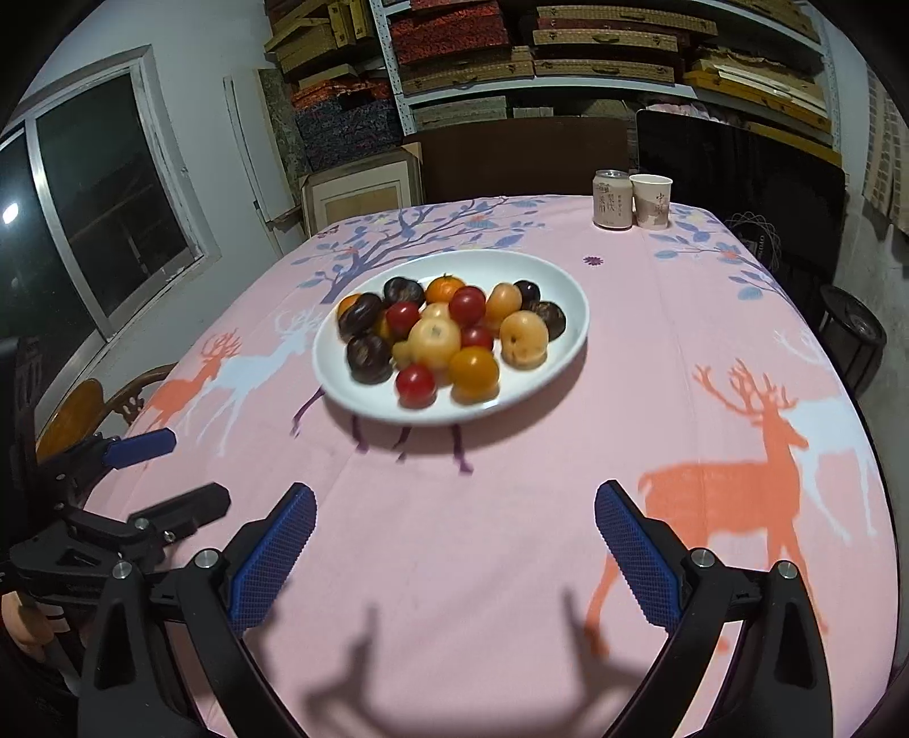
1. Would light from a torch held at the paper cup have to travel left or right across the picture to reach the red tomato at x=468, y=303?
Left
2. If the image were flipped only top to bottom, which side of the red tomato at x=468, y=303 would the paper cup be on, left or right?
Right
